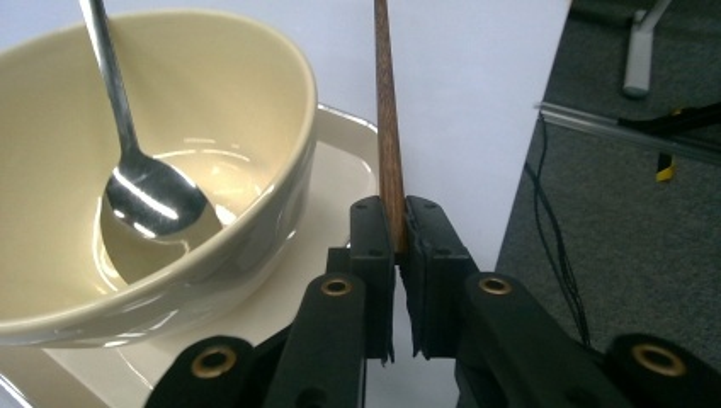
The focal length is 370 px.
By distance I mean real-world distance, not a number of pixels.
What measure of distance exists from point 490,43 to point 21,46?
237 mm

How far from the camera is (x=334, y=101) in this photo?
21.1 centimetres

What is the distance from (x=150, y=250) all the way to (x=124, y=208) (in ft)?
0.053

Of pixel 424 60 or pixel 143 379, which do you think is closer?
pixel 143 379

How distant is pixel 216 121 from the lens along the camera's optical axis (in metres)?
0.161

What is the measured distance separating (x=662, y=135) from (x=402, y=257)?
4.322ft

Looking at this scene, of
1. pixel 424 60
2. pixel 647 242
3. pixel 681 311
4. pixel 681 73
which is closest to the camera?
pixel 424 60

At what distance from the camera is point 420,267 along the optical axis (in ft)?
0.260

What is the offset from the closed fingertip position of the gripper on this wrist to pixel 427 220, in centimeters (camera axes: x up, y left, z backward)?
(0.3, -0.8, 2.0)

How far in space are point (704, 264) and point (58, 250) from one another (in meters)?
1.171

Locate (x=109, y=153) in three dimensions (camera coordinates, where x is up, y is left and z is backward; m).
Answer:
(0.021, 0.106, -0.156)

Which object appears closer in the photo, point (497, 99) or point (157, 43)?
point (157, 43)

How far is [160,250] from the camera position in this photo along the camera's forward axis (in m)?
0.120

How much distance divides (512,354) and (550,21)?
27.2 cm

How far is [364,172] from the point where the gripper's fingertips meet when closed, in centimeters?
6.7

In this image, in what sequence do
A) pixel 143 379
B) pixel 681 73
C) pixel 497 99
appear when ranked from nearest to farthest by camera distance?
pixel 143 379 < pixel 497 99 < pixel 681 73

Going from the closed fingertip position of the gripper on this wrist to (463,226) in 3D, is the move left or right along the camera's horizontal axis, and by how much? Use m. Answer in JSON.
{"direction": "right", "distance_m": 0.036}

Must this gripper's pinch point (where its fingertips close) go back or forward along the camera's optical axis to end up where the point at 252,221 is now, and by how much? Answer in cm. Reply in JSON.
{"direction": "back", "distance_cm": 2.8}

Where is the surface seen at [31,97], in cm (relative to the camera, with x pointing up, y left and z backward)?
(3.8, 11.7, -13.1)

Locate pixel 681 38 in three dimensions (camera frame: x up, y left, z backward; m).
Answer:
(0.611, -1.183, -1.355)

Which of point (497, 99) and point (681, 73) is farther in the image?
point (681, 73)

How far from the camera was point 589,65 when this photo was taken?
127.9 cm

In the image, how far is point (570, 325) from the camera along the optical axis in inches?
31.06

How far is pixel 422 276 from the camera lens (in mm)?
78

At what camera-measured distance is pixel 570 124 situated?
3.678ft

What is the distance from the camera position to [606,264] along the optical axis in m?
0.864

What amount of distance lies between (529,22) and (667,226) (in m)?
0.946
